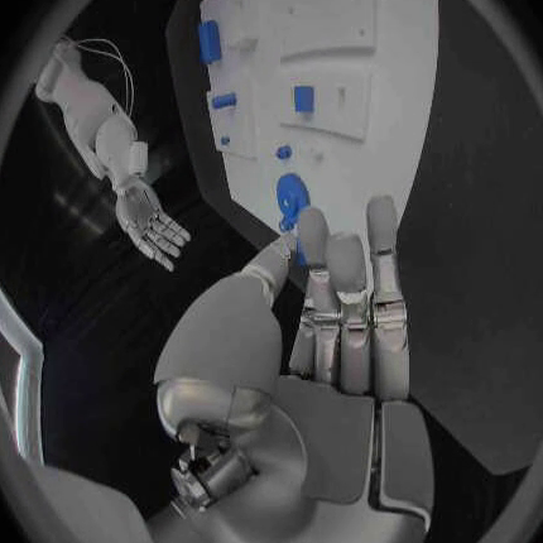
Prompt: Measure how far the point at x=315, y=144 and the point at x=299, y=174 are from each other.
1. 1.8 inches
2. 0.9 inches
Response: 1. 1.8 inches

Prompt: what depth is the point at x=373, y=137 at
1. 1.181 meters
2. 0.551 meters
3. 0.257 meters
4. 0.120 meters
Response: 4. 0.120 meters

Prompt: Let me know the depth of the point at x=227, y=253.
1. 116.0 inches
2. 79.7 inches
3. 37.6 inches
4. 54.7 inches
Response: 3. 37.6 inches

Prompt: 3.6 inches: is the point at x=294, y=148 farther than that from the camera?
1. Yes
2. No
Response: 1. Yes

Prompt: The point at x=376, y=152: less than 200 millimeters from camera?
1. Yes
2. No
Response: 1. Yes

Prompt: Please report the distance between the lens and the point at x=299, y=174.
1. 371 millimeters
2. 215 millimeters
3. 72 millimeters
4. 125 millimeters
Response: 2. 215 millimeters

